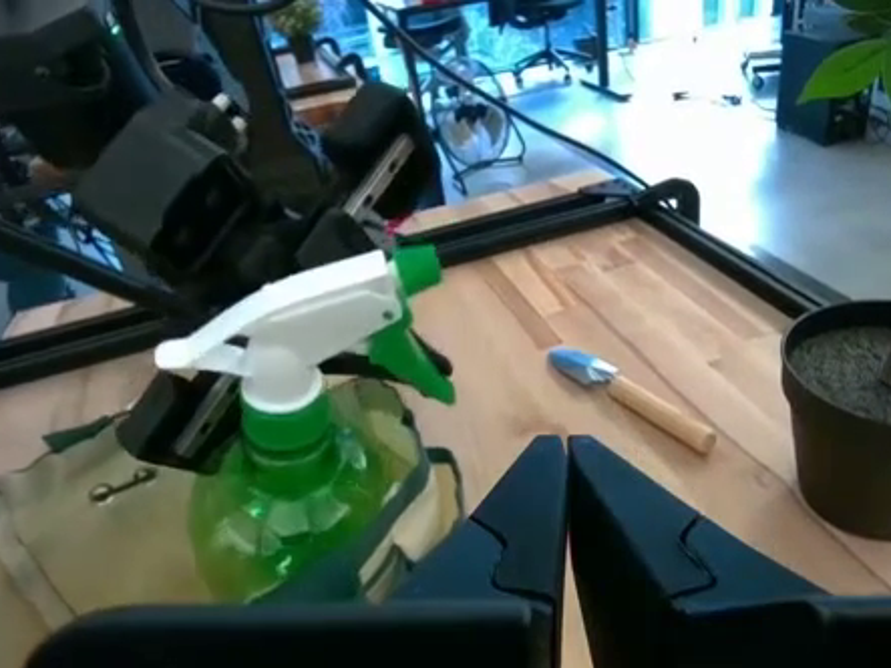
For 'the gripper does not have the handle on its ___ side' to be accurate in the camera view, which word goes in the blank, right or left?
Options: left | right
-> left
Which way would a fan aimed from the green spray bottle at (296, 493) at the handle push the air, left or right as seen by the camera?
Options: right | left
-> right
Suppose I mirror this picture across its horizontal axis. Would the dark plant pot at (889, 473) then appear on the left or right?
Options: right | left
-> right
